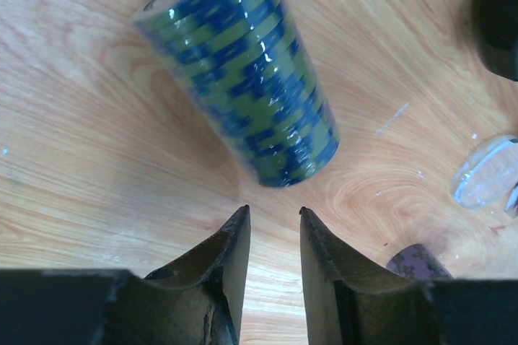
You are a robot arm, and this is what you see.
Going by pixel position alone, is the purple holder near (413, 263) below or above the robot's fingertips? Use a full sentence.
In the picture, the purple holder near (413, 263) is below the robot's fingertips.
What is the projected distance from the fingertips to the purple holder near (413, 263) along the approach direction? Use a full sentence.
Along the gripper's pointing direction, the purple holder near (413, 263) lies ahead of the fingertips by 17 mm.
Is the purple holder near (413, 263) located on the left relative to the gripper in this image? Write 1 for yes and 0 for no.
0
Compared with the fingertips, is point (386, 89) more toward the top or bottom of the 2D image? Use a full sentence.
Point (386, 89) is nearer the top of the 2D image than the fingertips.
